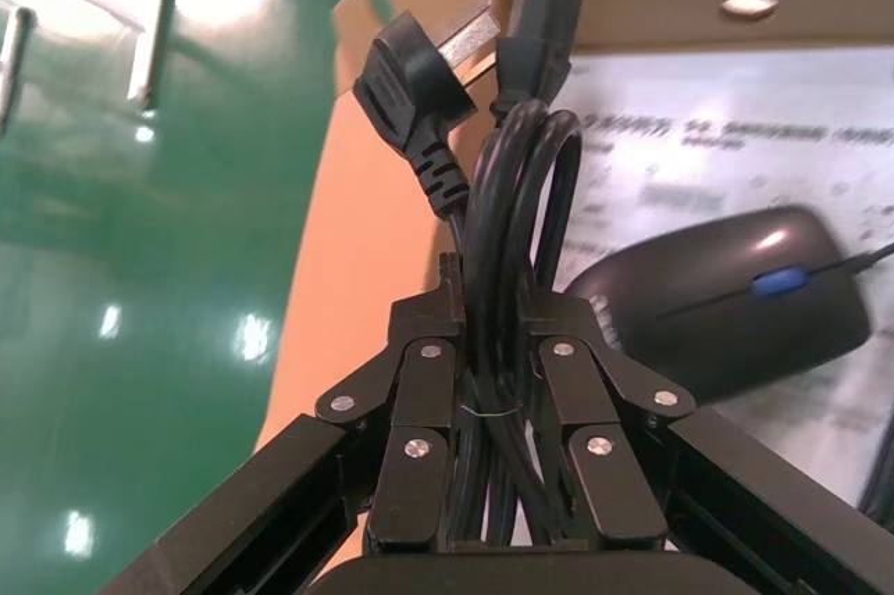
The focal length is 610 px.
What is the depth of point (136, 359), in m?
1.54
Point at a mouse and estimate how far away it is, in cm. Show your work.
Location: (725, 302)
Edge pixels: (689, 227), (749, 389)
Apparent size = √((749 - 689)² + (389 - 227)²) = 173 px
Real size ≈ 5.9 cm
Distance = focal length · real size / apparent size = 610 · 5.9 / 173 = 20.8 cm
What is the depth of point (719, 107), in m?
0.24
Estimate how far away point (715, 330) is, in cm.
19.8
